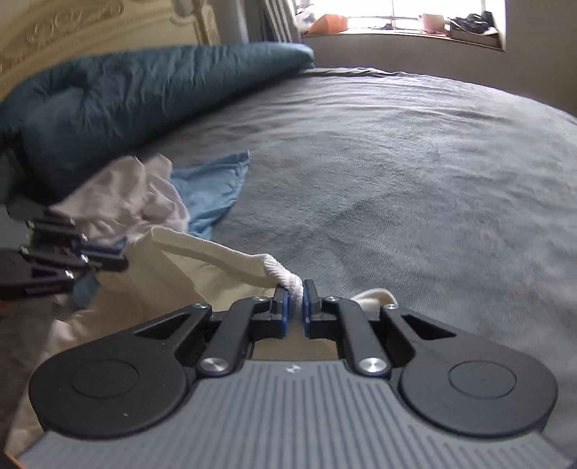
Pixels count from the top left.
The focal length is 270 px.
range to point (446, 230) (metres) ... 0.298
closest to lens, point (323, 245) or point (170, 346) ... point (170, 346)
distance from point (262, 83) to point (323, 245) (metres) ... 0.788
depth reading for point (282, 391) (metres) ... 0.052
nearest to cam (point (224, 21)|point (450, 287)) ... point (450, 287)
